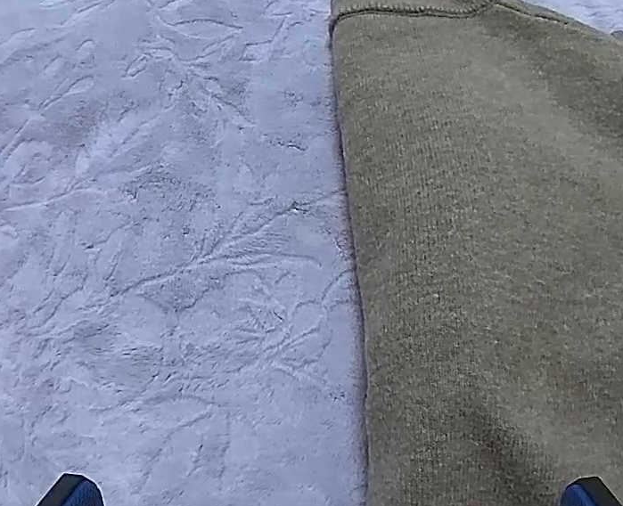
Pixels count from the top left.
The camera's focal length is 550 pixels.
1. Depth reading at the bed seen at <76, 213>? Round it.
approximately 26 centimetres
2. the depth at the spot at pixel <542, 421>? Round it.
approximately 18 centimetres
3. What's the camera's distance to the spot at pixel <170, 432>? Round it.
approximately 23 centimetres
4. Looking at this photo, what's the depth of the spot at pixel <12, 154>? Round it.
approximately 28 centimetres
5. Checking: how far is the spot at pixel <375, 256> from my camera right now? Round it.
approximately 21 centimetres
6. The spot at pixel <533, 134> nearer to the lens than the spot at pixel <364, 28>? Return a boolean.
true
